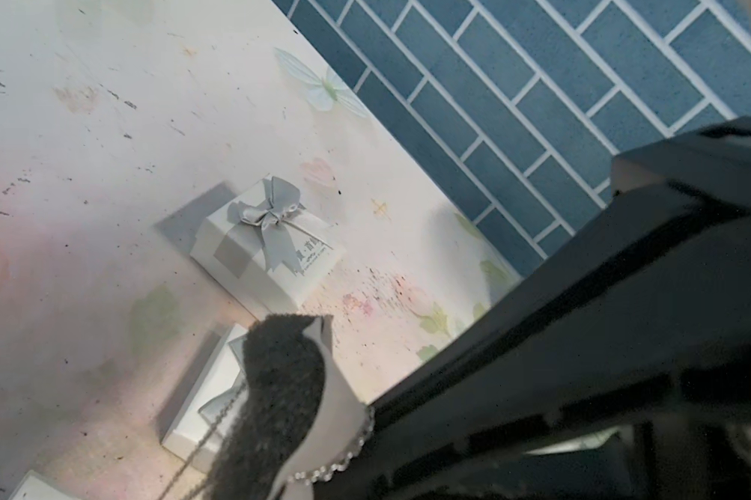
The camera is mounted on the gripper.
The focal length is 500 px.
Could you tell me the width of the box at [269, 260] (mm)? 71 millimetres.
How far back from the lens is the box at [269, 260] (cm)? 29.7 centimetres.
